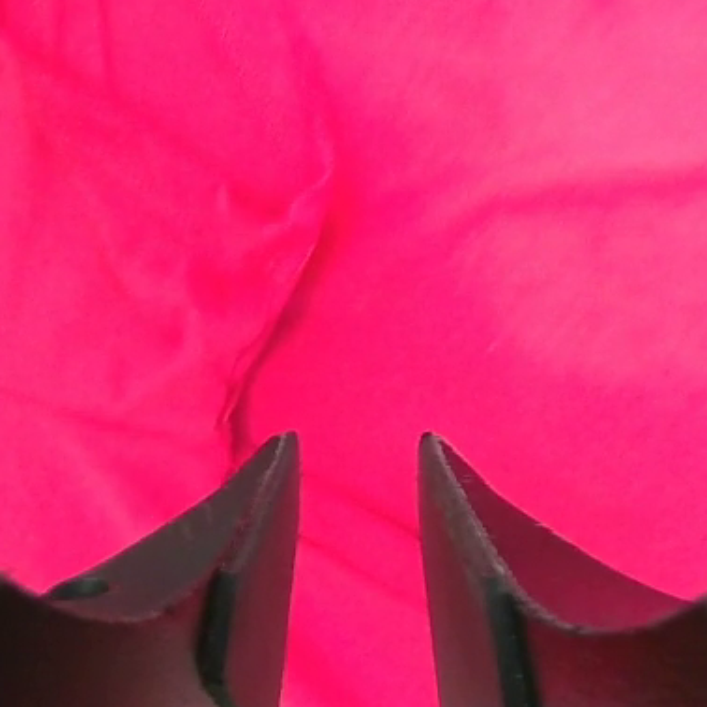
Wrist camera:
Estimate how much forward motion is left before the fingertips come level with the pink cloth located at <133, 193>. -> About 0.096 m, forward only.
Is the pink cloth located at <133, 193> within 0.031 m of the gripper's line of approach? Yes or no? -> no
